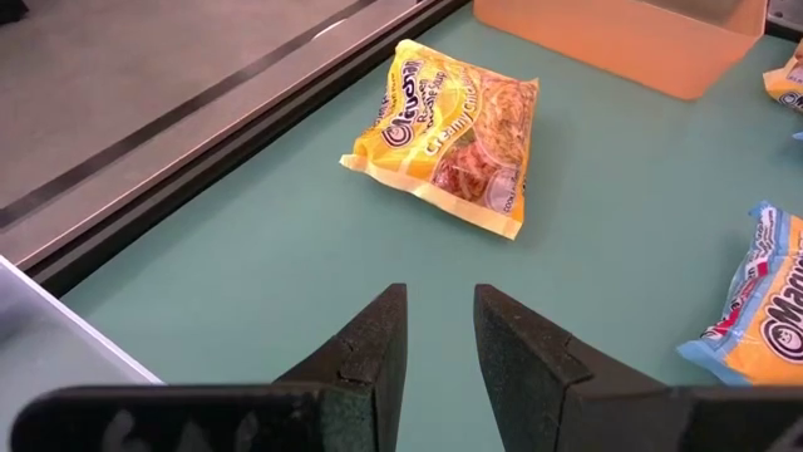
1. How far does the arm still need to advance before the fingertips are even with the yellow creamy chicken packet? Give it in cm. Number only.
16.9
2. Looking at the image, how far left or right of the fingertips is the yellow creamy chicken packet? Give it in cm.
1.6 right
